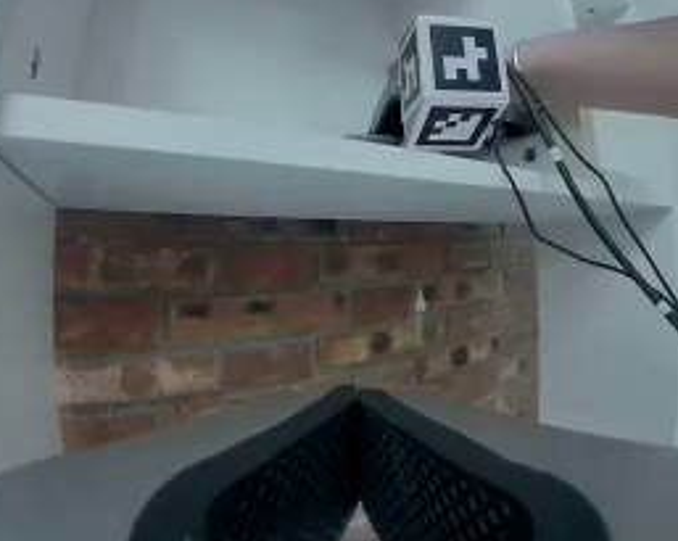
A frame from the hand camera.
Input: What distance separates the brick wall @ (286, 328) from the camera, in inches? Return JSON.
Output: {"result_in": 20}
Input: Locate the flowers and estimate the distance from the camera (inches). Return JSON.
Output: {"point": null, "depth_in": null}
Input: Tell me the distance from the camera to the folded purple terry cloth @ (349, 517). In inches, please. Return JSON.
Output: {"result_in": null}
